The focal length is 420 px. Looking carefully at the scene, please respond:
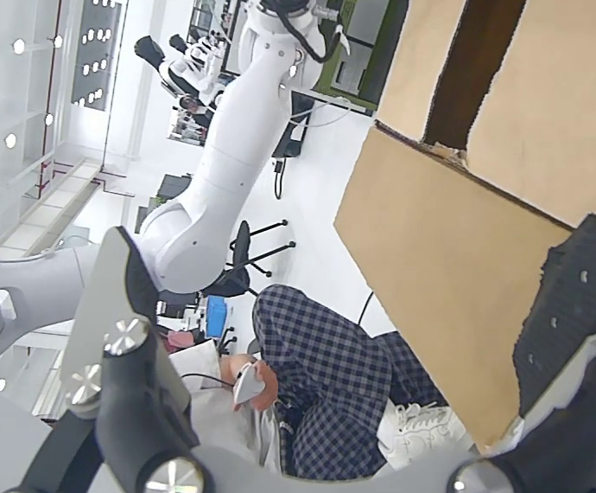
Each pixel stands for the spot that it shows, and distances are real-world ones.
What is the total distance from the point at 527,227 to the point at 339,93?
183.6 centimetres

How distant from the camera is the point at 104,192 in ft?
20.116

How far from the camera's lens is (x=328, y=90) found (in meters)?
1.868

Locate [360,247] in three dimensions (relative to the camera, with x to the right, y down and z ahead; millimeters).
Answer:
(57, 1, 392)

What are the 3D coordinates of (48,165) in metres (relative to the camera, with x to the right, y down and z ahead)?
(-3.592, -1.162, 6.182)

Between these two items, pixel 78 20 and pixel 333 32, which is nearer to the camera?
pixel 333 32

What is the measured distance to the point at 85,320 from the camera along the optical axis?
96 mm

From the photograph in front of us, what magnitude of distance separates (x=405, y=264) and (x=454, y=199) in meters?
0.069

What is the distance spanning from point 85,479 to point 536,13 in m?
0.276

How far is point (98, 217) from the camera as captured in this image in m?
6.118

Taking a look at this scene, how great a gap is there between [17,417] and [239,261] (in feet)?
10.220

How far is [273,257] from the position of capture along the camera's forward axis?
12.297 feet

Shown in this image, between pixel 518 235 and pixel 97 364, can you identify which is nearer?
pixel 97 364

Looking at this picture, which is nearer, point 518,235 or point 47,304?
point 518,235

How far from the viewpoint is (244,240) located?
11.441 feet

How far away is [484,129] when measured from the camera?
0.790 feet

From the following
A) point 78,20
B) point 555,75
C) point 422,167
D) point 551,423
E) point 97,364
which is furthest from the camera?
point 78,20

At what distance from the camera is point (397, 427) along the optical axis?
2.615 feet

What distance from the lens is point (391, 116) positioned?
37.2 cm

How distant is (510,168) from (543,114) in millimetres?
34

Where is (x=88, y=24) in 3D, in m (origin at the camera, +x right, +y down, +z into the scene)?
(-2.898, -3.020, 5.624)

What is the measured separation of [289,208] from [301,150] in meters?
0.523

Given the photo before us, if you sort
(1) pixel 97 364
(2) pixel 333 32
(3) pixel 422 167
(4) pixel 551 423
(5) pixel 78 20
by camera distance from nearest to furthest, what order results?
1. (4) pixel 551 423
2. (1) pixel 97 364
3. (3) pixel 422 167
4. (2) pixel 333 32
5. (5) pixel 78 20
